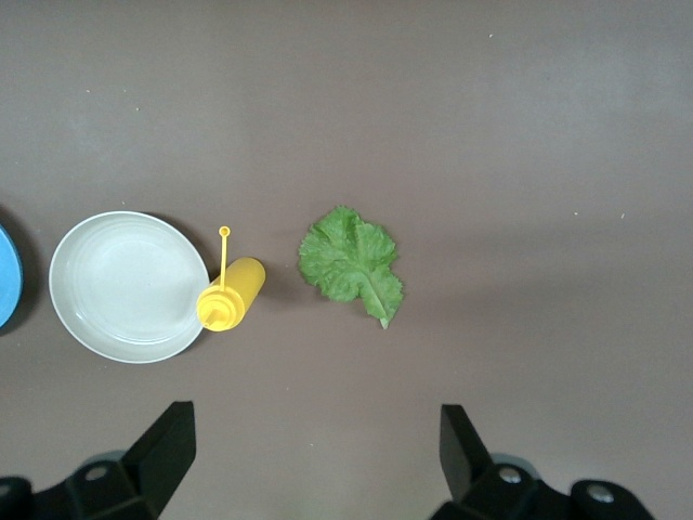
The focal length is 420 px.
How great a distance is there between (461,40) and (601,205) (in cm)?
27.9

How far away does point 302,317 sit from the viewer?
0.564 metres

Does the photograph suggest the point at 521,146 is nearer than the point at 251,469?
Yes

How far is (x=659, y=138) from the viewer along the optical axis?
532mm

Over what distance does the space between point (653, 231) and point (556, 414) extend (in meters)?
0.291

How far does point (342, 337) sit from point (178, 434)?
442 millimetres

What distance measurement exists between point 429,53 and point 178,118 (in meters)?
0.311

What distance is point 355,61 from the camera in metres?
0.496

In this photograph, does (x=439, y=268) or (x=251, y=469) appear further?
(x=251, y=469)

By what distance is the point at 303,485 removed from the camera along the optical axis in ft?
2.038

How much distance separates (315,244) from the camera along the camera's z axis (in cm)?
53.6

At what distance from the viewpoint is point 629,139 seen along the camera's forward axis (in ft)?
1.741

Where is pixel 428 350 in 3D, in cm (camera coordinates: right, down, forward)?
(11.0, 12.3, 58.2)

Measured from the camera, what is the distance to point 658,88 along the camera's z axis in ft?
1.703

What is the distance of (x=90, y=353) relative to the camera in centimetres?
56.1

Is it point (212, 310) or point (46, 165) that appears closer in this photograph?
point (212, 310)

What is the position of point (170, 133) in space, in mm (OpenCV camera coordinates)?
(-216, -155, 505)

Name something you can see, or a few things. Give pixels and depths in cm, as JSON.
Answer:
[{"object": "lettuce leaf", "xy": [353, 263], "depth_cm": 53.9}]
